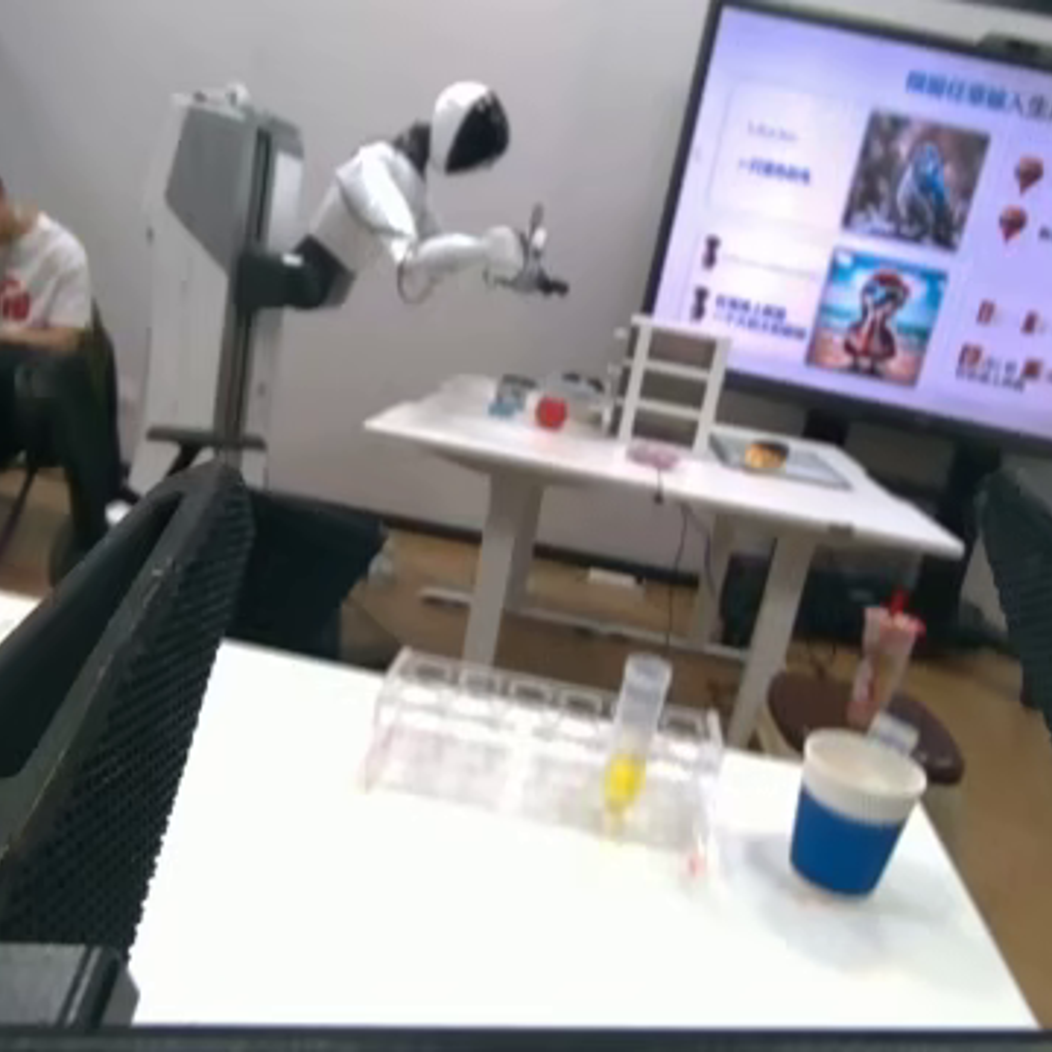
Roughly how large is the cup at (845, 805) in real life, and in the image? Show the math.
True size ≈ 10.2 cm
Endpoints: (808, 881), (877, 742)
Size in the image = √((877 - 808)² + (881 - 742)²) = 155 px
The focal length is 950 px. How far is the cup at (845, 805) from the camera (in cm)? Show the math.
Distance = focal length × true size / size in the image = 950 × 10.2 / 155 = 62.5 cm
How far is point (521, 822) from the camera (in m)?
0.644
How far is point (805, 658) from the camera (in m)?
3.144
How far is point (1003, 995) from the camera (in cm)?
56.0
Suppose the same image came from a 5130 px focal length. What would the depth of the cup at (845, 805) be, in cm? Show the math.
Distance = focal length × true size / size in the image = 5130 × 10.2 / 155 = 337.6 cm
